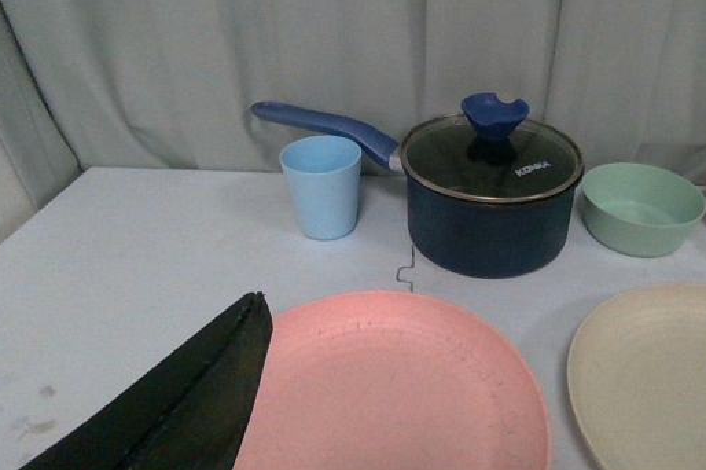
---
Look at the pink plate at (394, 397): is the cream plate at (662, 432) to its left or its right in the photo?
Right
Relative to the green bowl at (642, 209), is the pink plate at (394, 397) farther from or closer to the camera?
Closer
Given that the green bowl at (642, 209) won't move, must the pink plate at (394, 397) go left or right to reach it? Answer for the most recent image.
Right
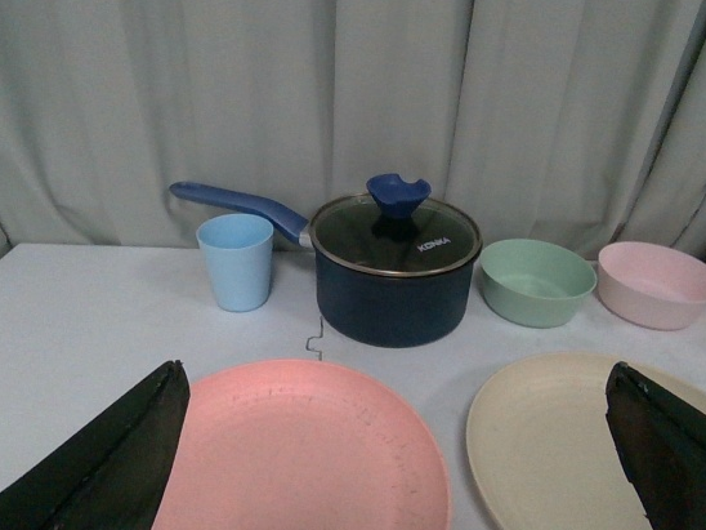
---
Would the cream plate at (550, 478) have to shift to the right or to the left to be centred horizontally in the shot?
Left
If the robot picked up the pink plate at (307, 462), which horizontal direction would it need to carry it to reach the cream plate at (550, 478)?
Right
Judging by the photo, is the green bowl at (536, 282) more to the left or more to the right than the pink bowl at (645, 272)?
Left
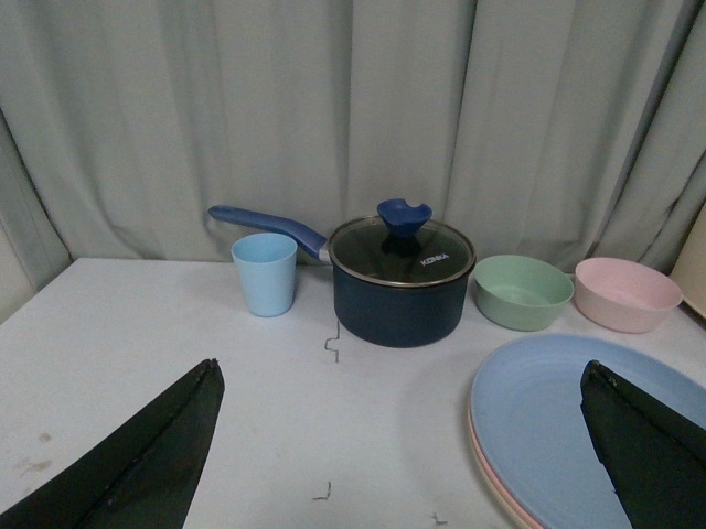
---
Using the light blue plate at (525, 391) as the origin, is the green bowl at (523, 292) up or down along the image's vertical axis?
Up
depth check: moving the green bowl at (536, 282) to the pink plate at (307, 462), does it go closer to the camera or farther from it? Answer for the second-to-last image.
Closer
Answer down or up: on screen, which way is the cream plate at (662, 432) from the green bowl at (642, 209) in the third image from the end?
Down
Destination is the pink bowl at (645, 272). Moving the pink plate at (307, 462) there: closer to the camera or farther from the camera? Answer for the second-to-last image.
Farther
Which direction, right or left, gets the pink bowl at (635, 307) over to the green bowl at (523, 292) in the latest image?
Left
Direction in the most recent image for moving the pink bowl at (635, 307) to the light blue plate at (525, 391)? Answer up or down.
Down
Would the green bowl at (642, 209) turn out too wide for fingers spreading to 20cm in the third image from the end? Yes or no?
No
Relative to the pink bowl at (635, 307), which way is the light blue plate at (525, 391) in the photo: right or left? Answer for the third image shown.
Left
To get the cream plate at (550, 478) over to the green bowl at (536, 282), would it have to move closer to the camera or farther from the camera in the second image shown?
Farther
